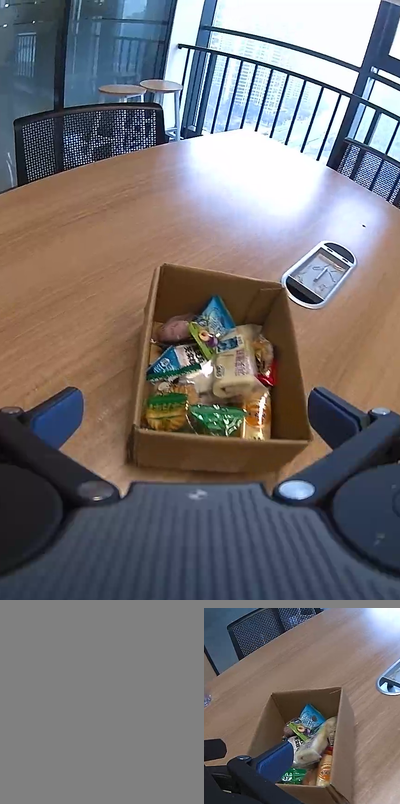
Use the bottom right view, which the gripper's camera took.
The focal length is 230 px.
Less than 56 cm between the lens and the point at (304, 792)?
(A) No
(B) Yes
B
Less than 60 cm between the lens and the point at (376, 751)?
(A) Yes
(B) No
A
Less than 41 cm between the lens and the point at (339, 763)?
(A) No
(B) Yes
B
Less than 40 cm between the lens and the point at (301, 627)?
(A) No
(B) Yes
A
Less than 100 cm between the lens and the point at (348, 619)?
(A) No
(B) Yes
B
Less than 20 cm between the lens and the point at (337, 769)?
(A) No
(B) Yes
A
